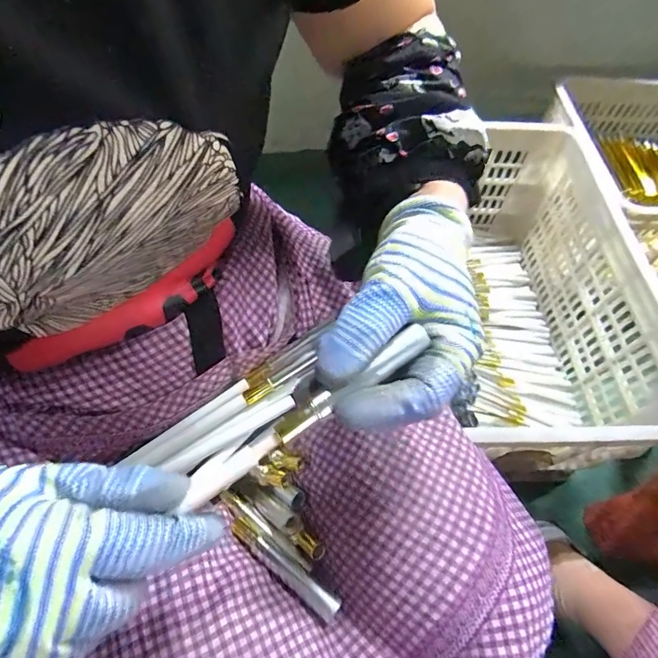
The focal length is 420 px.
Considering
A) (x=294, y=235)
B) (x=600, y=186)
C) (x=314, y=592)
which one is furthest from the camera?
(x=600, y=186)

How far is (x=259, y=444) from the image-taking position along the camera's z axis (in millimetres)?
195

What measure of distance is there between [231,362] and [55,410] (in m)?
0.123

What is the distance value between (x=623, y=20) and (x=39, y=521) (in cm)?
135.1

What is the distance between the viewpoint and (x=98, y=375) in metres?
0.281

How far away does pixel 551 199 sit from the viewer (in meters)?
0.727

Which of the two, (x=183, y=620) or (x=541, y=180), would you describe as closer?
(x=183, y=620)

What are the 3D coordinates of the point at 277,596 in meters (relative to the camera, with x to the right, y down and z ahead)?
(-0.032, 0.168, 0.260)

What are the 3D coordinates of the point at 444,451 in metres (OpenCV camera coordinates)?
(0.080, 0.085, 0.288)

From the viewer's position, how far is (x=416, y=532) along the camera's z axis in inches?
9.91

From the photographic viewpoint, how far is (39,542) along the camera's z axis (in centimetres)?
14.5

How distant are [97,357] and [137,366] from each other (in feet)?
0.085

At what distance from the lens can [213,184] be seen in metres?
0.198

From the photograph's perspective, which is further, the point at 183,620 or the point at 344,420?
the point at 183,620

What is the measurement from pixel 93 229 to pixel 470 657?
0.286 meters

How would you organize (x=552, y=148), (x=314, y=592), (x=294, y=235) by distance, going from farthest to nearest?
(x=552, y=148) → (x=294, y=235) → (x=314, y=592)

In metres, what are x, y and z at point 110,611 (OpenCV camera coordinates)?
(-0.084, 0.108, 0.160)

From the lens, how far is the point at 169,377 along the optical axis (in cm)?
30.0

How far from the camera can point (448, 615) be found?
23.1 cm

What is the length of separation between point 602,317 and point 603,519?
0.304 metres

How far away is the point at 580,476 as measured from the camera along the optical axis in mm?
725

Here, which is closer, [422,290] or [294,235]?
[422,290]

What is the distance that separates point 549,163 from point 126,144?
0.755 m
